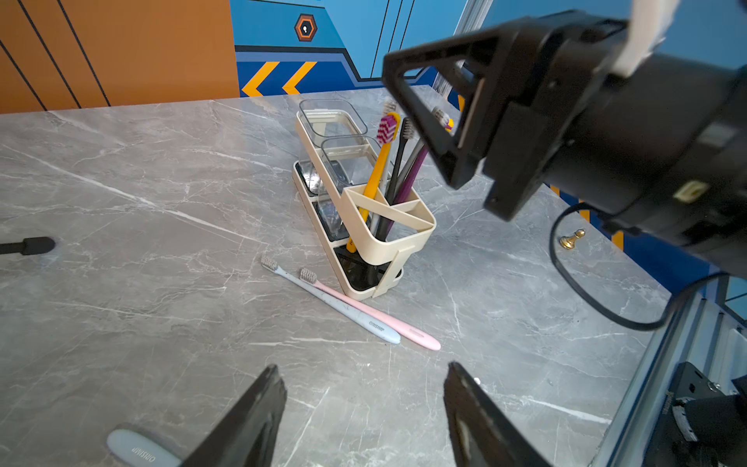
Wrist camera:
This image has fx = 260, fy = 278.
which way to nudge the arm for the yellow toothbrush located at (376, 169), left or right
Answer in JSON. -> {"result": "right"}
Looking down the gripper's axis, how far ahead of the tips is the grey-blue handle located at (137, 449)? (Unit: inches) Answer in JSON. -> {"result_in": 1.8}
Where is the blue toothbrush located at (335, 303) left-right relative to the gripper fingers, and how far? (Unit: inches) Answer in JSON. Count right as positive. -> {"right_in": -1.4}
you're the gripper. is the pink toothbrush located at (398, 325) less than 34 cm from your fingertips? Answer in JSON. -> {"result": true}
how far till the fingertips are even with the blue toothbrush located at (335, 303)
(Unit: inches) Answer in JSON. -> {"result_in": 6.8}
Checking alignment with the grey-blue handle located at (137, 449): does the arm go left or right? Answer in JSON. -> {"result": "left"}
